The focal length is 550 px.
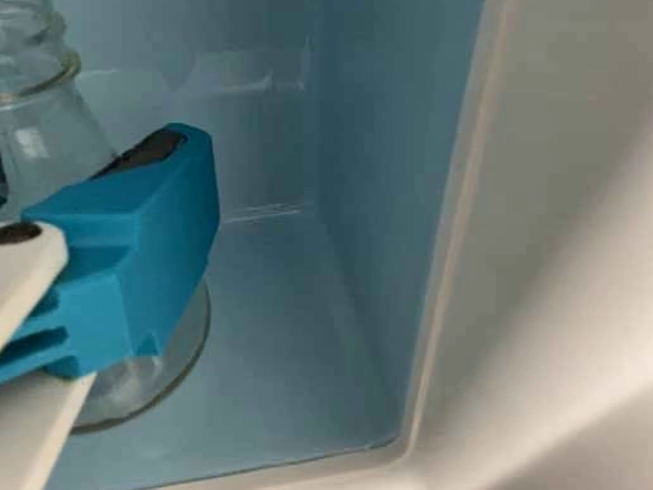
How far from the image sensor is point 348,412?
7.21 inches

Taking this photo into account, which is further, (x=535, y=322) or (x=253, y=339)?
(x=253, y=339)

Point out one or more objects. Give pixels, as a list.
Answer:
- flask [6,128]

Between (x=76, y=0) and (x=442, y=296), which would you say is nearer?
(x=442, y=296)

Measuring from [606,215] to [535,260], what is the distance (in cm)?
1.9

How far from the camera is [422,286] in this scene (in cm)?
13.9

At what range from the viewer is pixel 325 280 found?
223 millimetres

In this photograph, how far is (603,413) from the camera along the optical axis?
8.4 centimetres

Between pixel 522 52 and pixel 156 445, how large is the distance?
15.3 cm

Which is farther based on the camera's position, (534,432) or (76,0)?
(76,0)

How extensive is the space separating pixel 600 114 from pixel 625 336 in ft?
0.098

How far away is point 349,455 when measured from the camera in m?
0.176

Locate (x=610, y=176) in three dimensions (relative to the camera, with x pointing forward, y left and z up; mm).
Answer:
(75, -37, 9)

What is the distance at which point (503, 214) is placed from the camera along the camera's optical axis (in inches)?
4.02

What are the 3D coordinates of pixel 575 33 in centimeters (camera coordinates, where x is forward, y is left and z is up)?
(7.8, -3.3, 2.9)

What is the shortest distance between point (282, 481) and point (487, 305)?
96 mm

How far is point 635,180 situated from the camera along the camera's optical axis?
0.071m

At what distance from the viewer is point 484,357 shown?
0.386 feet
